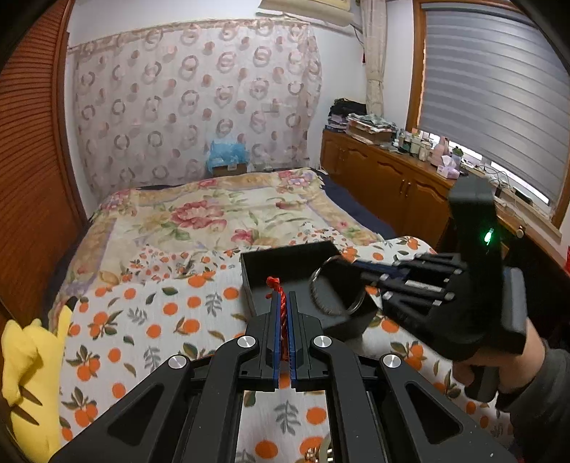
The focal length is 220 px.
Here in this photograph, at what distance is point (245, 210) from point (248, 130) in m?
1.171

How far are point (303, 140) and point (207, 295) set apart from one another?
2063 mm

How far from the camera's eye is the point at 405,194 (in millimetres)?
1363

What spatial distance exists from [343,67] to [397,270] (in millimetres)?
2375

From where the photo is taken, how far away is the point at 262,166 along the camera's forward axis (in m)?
2.077

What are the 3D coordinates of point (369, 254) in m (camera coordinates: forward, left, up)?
(0.375, -0.150, -0.040)

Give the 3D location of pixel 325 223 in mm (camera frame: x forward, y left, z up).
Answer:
(1001, -186, 39)

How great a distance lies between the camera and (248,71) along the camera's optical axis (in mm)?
1560

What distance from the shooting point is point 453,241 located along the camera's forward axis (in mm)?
1213

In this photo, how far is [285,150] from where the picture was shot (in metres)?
2.059

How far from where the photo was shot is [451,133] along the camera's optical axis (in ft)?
4.153

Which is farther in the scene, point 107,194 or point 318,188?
point 107,194

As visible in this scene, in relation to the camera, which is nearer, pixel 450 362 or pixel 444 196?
pixel 450 362

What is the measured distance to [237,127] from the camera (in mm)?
1832

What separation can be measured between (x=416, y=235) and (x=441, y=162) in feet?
1.824

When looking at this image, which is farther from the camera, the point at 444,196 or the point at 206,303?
the point at 444,196

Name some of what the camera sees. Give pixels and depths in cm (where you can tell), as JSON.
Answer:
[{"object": "wooden cabinet", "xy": [392, 178], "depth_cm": 144.7}, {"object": "yellow soft toy", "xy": [28, 376]}, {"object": "bangle", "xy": [336, 286]}, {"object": "black open box", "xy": [284, 264], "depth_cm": 29.9}, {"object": "orange-print cloth", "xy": [147, 322], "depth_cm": 23.1}, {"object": "red cord bracelet", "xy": [283, 304]}]

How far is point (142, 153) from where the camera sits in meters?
1.577
